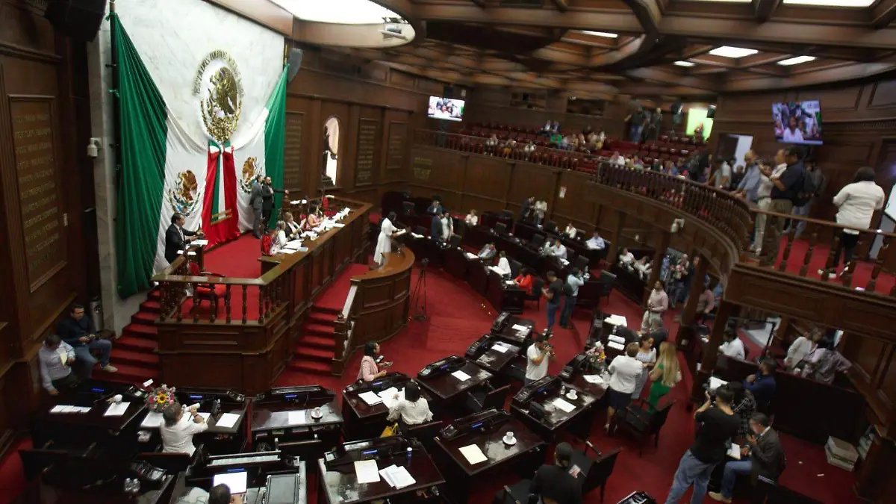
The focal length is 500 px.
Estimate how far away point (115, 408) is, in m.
5.895
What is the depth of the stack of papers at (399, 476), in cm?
511.3
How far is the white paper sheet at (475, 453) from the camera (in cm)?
566.4
